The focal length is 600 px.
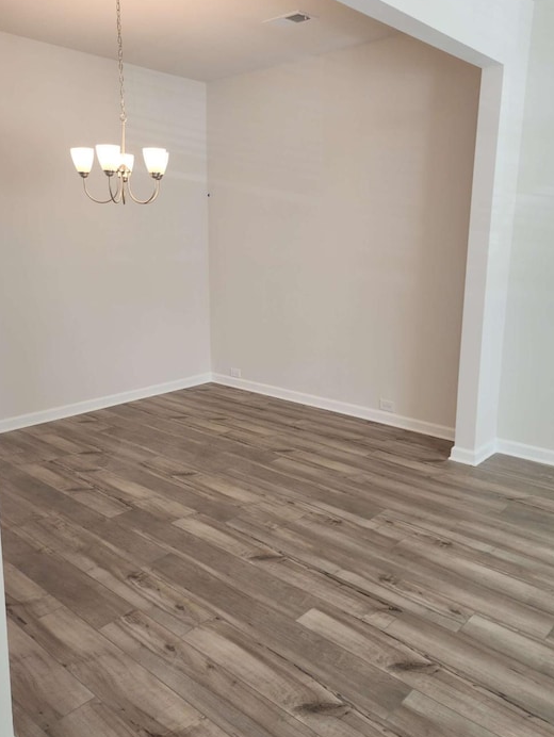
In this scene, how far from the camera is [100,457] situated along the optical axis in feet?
13.3

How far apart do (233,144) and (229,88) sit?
19.3 inches

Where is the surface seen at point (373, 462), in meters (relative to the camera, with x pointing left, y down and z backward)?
(-0.64, 0.62, -4.04)

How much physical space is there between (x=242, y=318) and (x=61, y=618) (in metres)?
3.73

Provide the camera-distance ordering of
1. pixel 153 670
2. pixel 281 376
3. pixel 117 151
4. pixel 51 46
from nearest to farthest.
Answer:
pixel 153 670 → pixel 117 151 → pixel 51 46 → pixel 281 376

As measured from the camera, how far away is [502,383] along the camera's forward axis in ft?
13.6

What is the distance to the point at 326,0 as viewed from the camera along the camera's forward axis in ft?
11.4

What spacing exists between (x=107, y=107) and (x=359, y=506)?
12.2 feet

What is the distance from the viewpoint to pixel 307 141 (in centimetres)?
495

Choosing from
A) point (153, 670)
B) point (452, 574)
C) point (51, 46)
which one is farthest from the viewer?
point (51, 46)

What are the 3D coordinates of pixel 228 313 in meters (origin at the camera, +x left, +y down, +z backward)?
(0.48, -0.54, -5.87)

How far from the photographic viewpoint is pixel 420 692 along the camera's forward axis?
2.04 meters

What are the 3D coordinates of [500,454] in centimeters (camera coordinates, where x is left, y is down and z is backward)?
(-153, 59, -420)

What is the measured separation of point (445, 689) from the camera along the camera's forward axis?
206cm

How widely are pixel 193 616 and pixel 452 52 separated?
3.07 metres

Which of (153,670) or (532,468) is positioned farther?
(532,468)

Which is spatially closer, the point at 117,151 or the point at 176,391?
the point at 117,151

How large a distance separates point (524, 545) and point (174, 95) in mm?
4562

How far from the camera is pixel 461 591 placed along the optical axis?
2.62 meters

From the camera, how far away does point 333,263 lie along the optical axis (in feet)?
16.3

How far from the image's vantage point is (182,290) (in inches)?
225

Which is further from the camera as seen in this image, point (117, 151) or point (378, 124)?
point (378, 124)

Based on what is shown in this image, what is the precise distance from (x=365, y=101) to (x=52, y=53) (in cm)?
240
